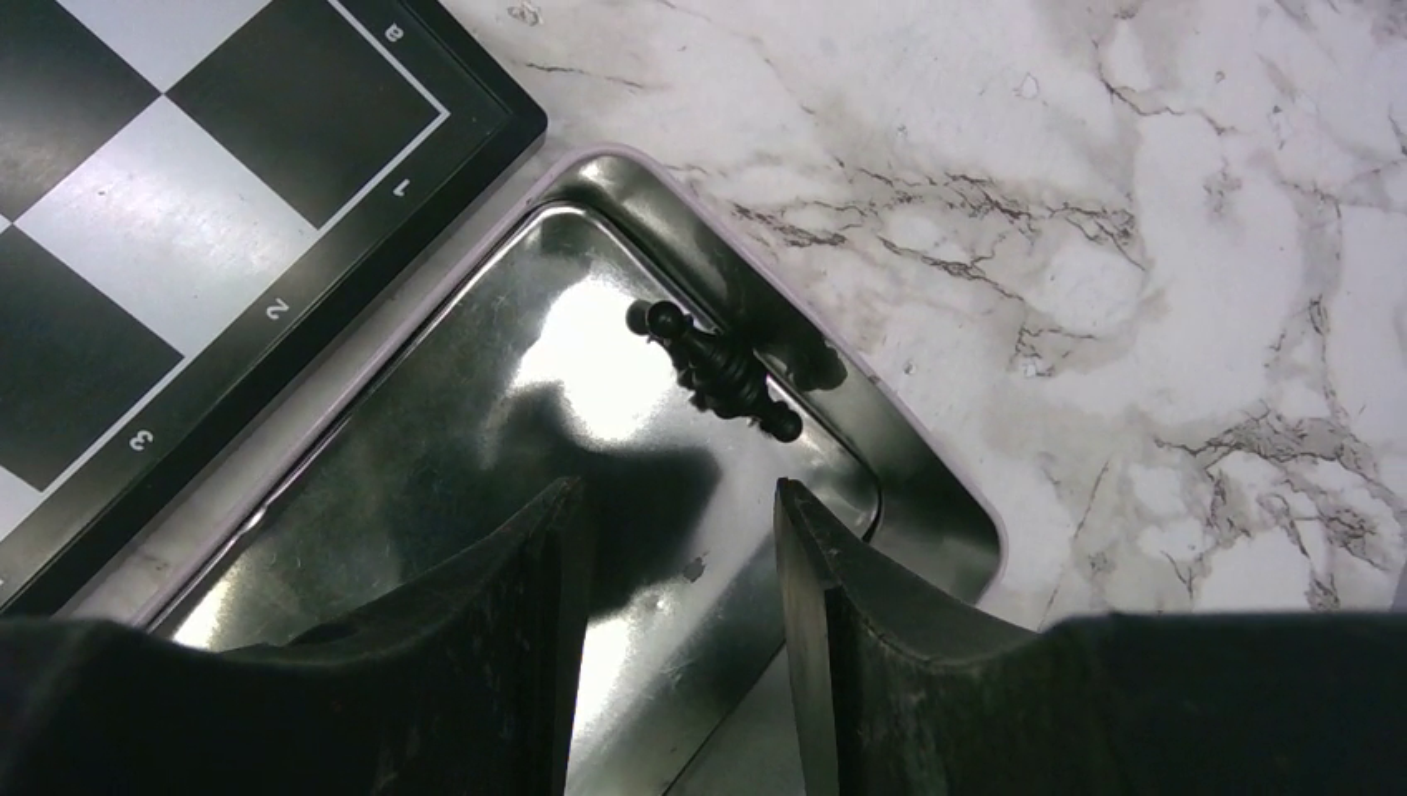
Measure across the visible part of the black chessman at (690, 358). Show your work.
Actual span ≈ 4.9 cm
Opposite edges: (627, 322), (802, 423)
Span in the image = √((802 − 627)² + (423 − 322)²) = 202 px
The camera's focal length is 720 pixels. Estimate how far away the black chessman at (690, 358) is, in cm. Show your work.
Distance from the camera = focal length × actual span / span in the image = 720 × 4.9 / 202 = 17.5 cm
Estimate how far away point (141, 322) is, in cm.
12.3
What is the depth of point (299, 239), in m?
0.129
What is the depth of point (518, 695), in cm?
9.1
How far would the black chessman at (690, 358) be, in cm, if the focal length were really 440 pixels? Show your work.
Distance from the camera = focal length × actual span / span in the image = 440 × 4.9 / 202 = 10.7 cm
